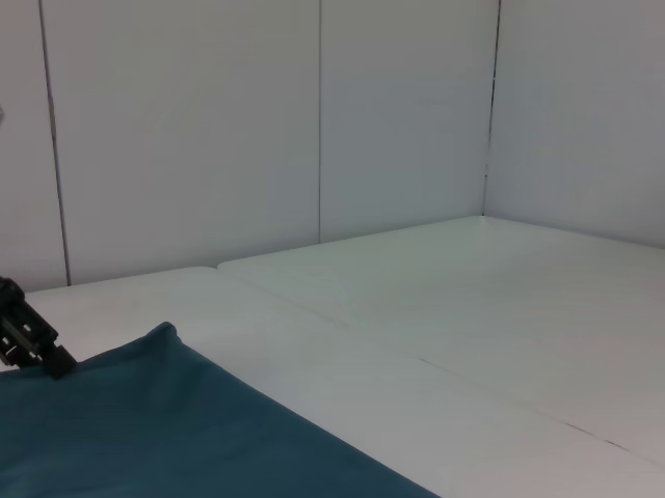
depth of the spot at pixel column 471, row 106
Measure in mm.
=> Looking through the camera, the spot at pixel column 471, row 106 is about 1162 mm away.
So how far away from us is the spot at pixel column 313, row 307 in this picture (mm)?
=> The camera is separated from the spot at pixel column 313, row 307 by 711 mm.
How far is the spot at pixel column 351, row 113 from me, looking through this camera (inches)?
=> From where the picture was taken, the spot at pixel column 351, row 113 is about 39.9 in away.
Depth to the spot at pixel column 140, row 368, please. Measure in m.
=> The distance between the lens and the spot at pixel column 140, row 368 is 0.536 m.
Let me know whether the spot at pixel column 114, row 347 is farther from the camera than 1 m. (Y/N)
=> N.
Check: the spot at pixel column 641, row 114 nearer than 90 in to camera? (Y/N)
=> Y.
